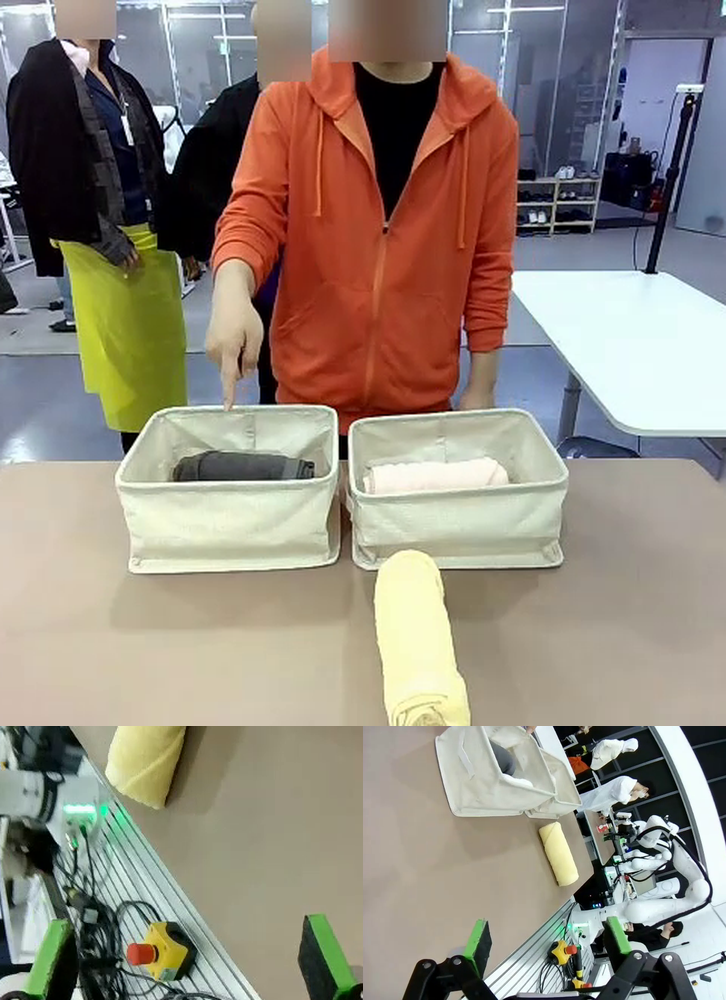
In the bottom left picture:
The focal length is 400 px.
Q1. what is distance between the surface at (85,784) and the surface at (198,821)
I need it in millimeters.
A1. It's about 621 millimetres.

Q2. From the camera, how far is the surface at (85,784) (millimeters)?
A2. Depth: 980 millimetres.

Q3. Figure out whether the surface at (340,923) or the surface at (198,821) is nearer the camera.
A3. Pretty sure it's the surface at (340,923).

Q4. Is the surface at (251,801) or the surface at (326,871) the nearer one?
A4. I'd say the surface at (326,871).

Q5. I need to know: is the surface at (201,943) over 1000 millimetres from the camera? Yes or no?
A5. no

